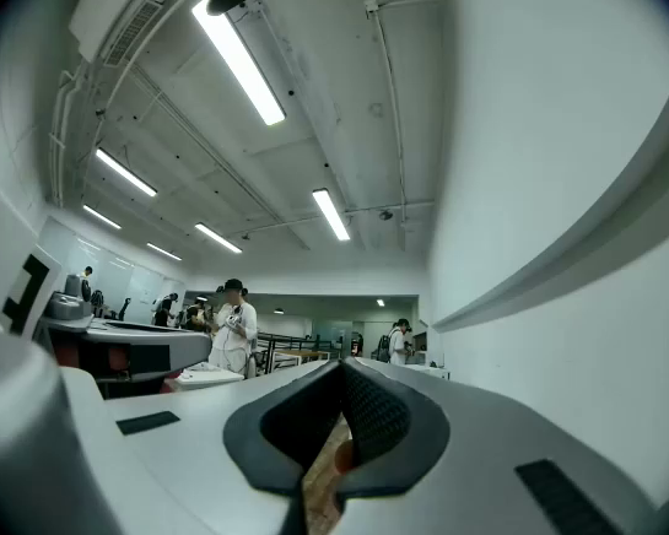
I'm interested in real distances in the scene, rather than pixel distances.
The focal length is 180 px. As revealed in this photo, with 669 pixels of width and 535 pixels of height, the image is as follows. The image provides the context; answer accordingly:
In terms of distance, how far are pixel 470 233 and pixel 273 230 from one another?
4066 mm

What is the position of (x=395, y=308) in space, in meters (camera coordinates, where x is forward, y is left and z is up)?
(5.391, -1.856, -1.258)

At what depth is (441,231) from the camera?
2169mm

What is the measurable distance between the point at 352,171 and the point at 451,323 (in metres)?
2.569

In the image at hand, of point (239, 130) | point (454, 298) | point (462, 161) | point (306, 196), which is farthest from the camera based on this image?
point (306, 196)

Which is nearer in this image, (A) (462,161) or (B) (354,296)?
(A) (462,161)

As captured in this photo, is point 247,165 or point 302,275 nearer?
point 247,165

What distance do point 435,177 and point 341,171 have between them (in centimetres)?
123.9

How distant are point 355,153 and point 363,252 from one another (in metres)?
2.430

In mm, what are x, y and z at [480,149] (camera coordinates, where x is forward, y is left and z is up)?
(854, -915, 752)

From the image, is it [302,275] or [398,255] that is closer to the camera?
[398,255]

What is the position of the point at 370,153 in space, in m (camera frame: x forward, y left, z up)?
(2.098, -0.438, 1.436)

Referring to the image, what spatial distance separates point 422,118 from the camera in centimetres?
144.7

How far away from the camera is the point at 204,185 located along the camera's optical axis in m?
3.052

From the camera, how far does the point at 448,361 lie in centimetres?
232.5

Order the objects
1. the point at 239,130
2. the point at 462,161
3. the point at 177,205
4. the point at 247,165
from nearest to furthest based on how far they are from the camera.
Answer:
the point at 462,161 → the point at 239,130 → the point at 247,165 → the point at 177,205

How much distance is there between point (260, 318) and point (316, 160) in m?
5.233

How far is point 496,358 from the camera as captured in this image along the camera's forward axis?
1.010 m

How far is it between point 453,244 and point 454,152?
89.8cm

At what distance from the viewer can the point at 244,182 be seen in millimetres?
2817

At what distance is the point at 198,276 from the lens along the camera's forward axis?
596.8cm

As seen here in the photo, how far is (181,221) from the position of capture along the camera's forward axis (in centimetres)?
430.8

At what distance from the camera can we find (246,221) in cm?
413.7
